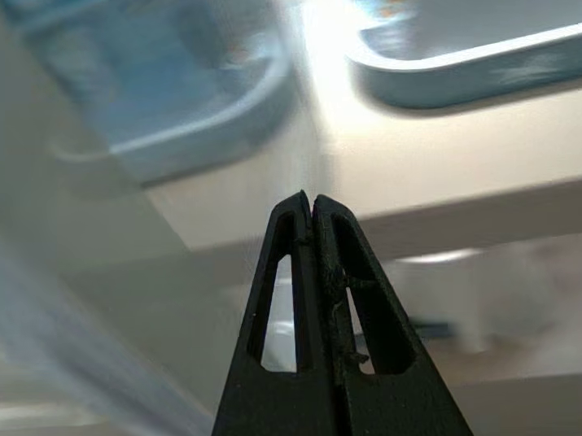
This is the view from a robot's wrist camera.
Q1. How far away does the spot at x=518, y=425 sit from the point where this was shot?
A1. 103.2 cm.

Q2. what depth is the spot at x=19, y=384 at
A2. Close to 111.2 cm.

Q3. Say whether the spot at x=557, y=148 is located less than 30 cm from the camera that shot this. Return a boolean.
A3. false

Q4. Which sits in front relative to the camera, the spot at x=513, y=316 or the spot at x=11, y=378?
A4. The spot at x=513, y=316 is closest.

